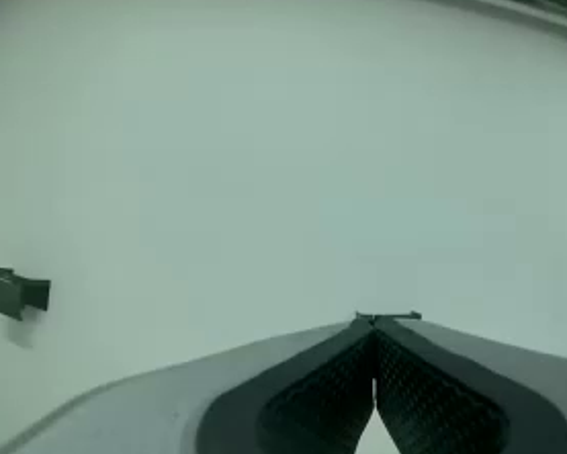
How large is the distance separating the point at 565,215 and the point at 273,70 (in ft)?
4.328

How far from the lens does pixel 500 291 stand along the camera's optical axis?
0.918 m

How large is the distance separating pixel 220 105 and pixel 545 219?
131.3cm

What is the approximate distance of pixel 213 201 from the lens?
3.268 feet

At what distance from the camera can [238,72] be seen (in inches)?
41.48

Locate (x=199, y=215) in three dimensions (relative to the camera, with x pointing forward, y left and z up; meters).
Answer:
(0.992, 0.264, 0.032)

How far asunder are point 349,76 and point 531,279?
103.5 centimetres

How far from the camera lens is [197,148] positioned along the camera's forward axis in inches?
40.19

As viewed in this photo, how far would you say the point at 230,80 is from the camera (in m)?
1.051

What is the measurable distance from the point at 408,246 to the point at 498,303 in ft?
1.306

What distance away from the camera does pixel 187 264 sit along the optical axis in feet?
3.191

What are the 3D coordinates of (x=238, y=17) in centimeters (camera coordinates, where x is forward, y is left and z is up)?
(108.7, 21.9, 83.1)

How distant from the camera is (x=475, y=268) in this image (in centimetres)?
93.2

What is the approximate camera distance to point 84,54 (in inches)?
42.96

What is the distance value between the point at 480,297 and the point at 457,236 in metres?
0.228

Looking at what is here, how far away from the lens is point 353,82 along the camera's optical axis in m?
1.034

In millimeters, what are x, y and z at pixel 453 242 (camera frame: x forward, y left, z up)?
(945, -564, -69)

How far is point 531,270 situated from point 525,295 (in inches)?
3.79
